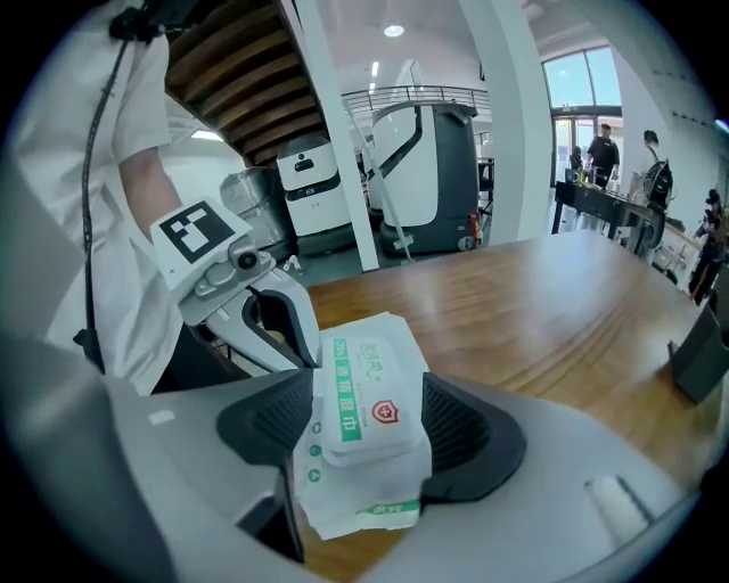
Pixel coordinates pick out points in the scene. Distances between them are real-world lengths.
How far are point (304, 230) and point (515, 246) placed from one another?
5.262 ft

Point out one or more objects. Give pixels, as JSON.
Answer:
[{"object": "pack", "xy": [366, 399]}]

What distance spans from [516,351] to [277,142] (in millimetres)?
2936

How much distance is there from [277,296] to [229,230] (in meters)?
0.08

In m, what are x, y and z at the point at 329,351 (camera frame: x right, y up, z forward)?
(-0.033, -0.055, 0.144)

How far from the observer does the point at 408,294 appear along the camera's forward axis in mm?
281

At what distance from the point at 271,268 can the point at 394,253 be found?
1223 millimetres

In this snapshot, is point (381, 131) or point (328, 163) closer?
point (381, 131)

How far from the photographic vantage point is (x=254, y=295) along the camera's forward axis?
14.6cm

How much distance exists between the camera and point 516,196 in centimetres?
63.8

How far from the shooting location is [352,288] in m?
0.33

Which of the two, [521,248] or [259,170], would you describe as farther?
[259,170]

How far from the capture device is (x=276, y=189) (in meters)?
1.60

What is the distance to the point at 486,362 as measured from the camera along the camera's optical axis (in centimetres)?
15.9

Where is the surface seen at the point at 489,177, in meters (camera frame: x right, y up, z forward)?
(1.254, 1.155, 1.367)

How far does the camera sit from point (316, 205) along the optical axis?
4.671 ft

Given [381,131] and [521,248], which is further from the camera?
[381,131]

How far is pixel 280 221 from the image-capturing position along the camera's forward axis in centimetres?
163.2
